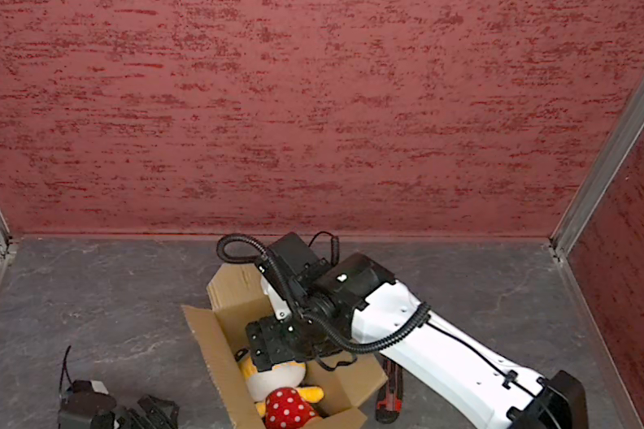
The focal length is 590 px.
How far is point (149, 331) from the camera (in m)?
1.09
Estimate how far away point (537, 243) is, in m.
1.24
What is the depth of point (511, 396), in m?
0.52
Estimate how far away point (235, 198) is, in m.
1.18
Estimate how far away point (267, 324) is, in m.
0.78
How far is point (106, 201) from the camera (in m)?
1.19
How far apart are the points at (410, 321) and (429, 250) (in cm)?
74.0
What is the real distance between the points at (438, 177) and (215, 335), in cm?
56.7
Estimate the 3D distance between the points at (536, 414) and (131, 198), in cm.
86.6
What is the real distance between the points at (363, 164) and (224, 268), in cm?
38.4
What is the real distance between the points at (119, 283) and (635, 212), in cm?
96.4
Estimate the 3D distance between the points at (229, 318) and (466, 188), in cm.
57.9
